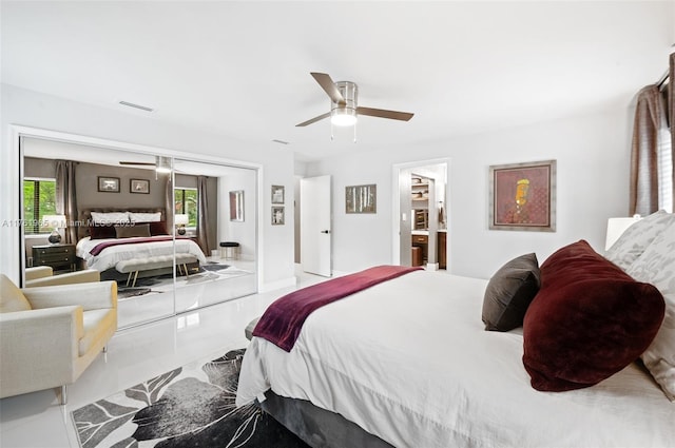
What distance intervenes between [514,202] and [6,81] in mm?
5628

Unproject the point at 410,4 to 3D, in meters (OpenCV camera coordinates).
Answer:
(0.42, -1.26, 1.69)

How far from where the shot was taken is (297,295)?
2029 millimetres

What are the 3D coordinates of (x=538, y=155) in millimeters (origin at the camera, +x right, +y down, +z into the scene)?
(2612, -891, 3811)

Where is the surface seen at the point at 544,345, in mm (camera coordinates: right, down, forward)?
(720, 422, 1019)

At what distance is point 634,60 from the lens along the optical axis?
2.29 metres

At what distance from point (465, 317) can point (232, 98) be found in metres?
2.89

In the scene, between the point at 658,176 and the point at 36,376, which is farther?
the point at 658,176

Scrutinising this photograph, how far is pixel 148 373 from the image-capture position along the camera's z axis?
2422 millimetres

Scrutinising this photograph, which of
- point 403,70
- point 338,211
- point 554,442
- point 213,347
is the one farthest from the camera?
point 338,211

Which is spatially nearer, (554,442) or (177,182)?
(554,442)

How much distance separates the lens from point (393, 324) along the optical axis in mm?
1584

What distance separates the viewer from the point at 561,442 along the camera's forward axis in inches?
34.8

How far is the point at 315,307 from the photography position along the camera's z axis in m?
1.81

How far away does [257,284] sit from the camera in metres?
4.88

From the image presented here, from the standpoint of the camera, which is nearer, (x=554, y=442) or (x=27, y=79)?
(x=554, y=442)

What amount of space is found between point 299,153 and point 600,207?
4.58m

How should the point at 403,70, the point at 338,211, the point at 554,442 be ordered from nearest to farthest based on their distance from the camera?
1. the point at 554,442
2. the point at 403,70
3. the point at 338,211

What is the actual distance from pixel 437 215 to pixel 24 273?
6.50 meters

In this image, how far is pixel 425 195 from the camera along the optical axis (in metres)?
7.31

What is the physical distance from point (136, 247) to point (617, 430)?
4299 millimetres

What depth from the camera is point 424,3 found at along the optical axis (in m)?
1.68

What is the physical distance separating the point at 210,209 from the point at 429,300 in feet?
11.4
